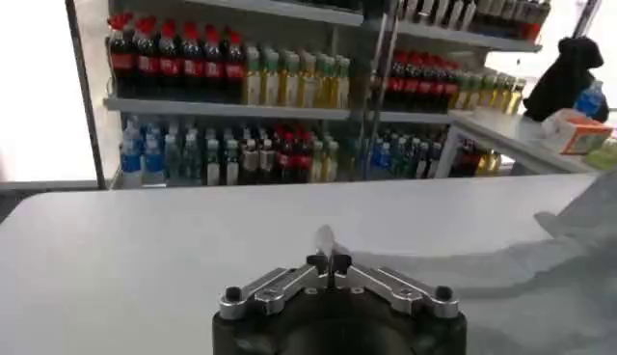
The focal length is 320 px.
> From the viewpoint of this shot, is pixel <277, 143> under 0.6 m away? Answer in JSON.
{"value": false}
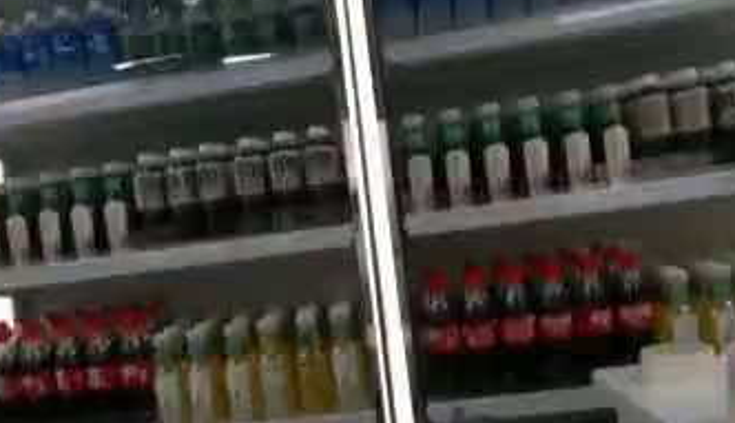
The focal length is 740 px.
> From the viewpoint of this shot, is pixel <249, 47> under 1 m away? Answer in JSON.
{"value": false}
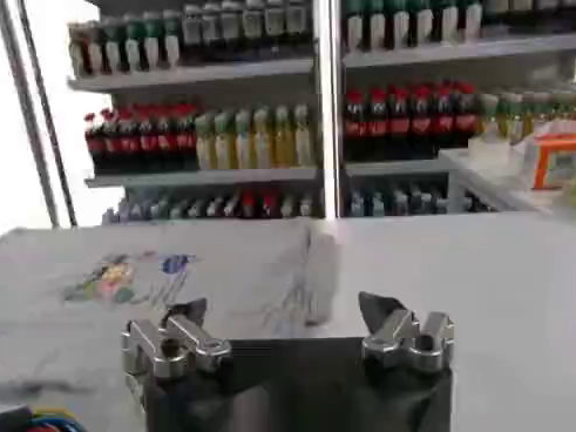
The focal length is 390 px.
> From the viewpoint of this shot, is pixel <563, 116> under 0.74 m away? Answer in JSON.
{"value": false}
